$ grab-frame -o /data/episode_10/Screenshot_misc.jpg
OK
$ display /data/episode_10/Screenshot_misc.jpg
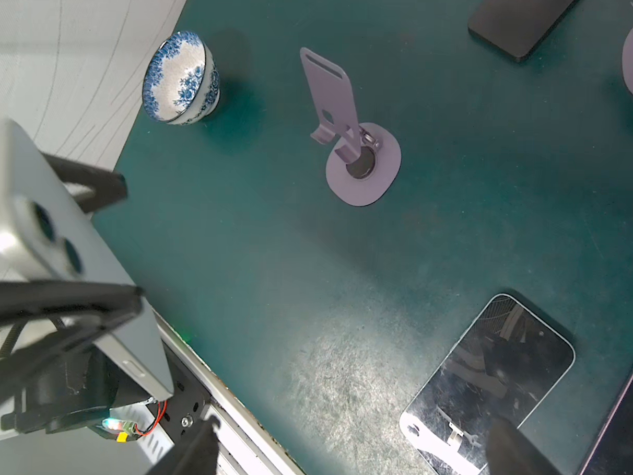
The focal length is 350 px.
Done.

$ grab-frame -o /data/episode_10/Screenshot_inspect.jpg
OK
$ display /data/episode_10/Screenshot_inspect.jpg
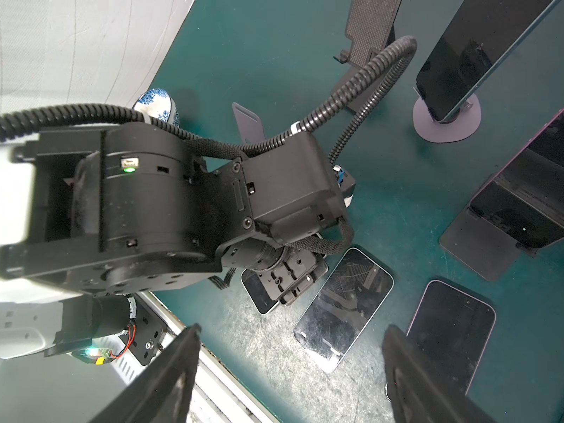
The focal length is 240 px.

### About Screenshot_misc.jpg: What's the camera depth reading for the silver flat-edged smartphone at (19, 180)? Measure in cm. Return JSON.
{"result_cm": 13.4}

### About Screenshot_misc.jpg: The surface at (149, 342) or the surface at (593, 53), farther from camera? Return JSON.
{"result": "surface at (593, 53)"}

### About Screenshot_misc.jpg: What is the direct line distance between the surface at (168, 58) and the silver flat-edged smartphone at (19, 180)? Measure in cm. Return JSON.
{"result_cm": 44.7}

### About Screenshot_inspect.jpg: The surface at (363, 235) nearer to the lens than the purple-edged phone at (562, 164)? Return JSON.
{"result": false}

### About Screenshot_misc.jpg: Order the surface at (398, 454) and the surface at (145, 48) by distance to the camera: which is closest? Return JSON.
{"result": "surface at (398, 454)"}

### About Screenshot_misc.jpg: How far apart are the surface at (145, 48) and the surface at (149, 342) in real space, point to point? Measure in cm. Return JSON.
{"result_cm": 58.2}

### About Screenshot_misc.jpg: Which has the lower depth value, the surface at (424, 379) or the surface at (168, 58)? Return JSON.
{"result": "surface at (424, 379)"}

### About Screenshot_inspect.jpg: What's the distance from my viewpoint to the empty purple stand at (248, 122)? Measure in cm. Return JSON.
{"result_cm": 31.3}

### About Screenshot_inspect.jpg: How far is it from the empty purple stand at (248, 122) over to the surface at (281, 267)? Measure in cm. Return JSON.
{"result_cm": 18.2}

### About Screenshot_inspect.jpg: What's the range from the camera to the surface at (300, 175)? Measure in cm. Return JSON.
{"result_cm": 13.7}

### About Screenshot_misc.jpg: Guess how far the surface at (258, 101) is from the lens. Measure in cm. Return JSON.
{"result_cm": 47.5}

